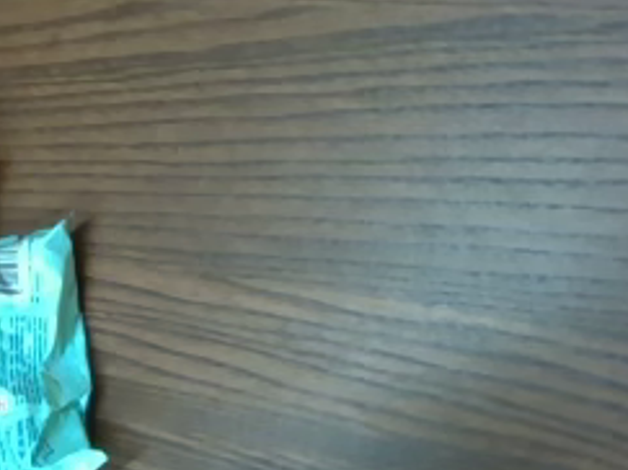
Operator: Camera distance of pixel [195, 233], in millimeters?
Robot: Estimated at 366 mm.
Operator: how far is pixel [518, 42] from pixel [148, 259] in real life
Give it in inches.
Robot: Looks like 7.0 in.
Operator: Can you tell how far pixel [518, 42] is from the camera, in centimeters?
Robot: About 35.1 cm.
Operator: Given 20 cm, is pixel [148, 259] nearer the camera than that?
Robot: no
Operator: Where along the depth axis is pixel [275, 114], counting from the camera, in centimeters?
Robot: It's roughly 36.6 cm from the lens.
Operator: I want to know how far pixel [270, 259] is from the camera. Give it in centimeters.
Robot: 35.9 cm or so.
